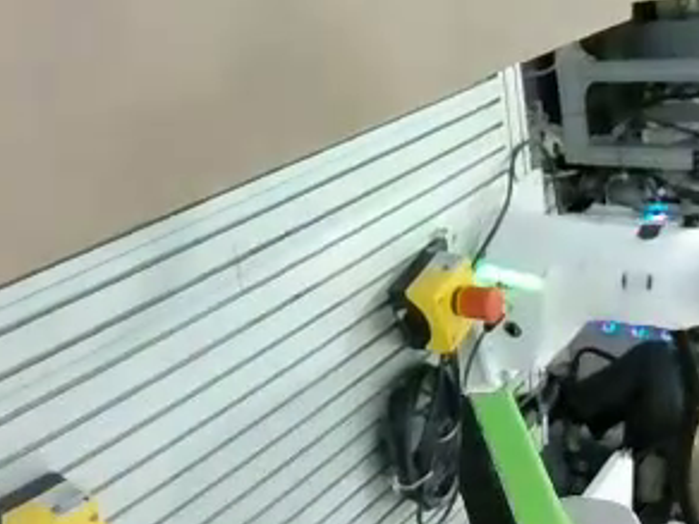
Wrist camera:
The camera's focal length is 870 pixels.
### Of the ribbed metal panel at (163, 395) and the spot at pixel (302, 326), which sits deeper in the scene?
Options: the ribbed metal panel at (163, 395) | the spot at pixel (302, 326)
the spot at pixel (302, 326)

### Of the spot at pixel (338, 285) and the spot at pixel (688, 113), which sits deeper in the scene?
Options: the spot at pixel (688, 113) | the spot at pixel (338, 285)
the spot at pixel (688, 113)

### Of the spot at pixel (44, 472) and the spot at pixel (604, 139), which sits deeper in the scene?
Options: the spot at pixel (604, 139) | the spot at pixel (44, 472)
the spot at pixel (604, 139)

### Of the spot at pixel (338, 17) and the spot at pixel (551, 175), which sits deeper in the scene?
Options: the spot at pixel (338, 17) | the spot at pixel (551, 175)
the spot at pixel (551, 175)

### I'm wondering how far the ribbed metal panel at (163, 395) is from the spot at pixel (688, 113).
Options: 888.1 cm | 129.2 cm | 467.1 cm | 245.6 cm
245.6 cm

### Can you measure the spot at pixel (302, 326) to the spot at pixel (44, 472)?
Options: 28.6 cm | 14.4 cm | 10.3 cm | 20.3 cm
28.6 cm

